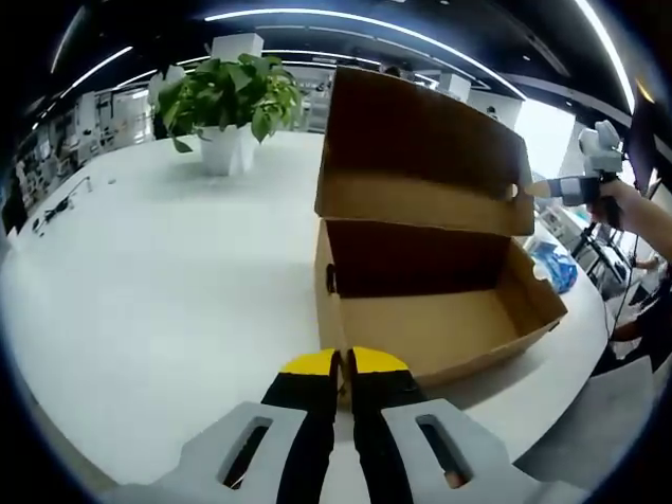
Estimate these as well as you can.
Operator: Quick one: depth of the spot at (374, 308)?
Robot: 24.6 cm.
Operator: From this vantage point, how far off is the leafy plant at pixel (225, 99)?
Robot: 31.9 cm.
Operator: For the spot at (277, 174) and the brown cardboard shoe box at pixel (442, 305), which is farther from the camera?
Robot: The spot at (277, 174).
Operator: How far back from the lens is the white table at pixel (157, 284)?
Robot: 21.9 cm.
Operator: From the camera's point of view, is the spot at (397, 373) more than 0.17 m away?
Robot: Nope.
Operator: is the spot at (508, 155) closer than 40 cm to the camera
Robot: Yep.
